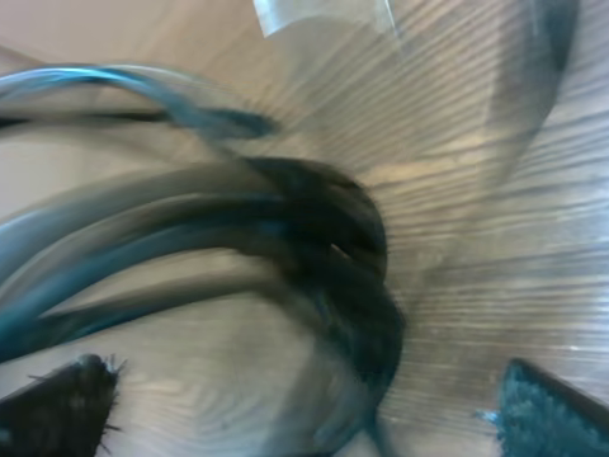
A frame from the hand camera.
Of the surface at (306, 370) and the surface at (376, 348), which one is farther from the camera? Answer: The surface at (306, 370).
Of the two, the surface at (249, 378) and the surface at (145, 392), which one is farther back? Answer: The surface at (145, 392).
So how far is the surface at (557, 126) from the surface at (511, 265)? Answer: 7.4 cm.
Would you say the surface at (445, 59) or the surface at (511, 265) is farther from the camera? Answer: The surface at (445, 59).
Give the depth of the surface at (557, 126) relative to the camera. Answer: 20.3 cm.
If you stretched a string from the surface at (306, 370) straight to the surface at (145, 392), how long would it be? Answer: 30.2 cm.
